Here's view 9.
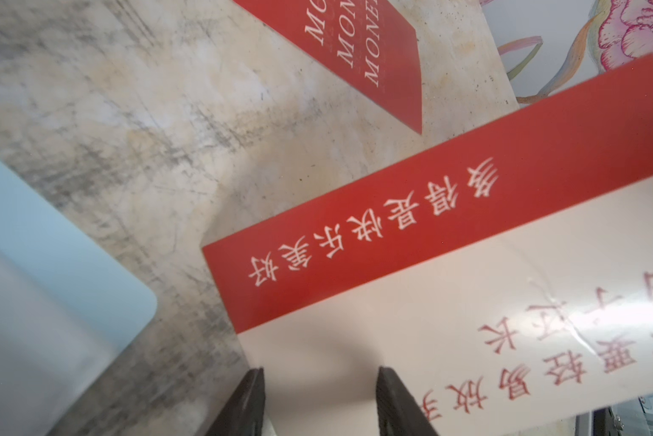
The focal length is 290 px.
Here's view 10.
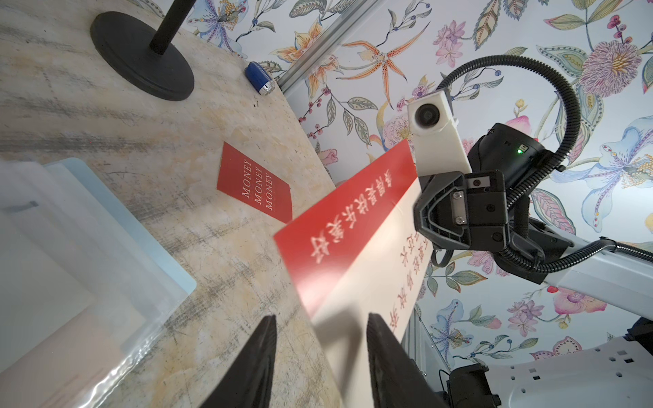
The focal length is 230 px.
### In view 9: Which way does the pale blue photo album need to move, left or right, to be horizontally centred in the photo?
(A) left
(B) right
(B) right

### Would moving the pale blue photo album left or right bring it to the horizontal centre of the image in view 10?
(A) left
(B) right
(B) right

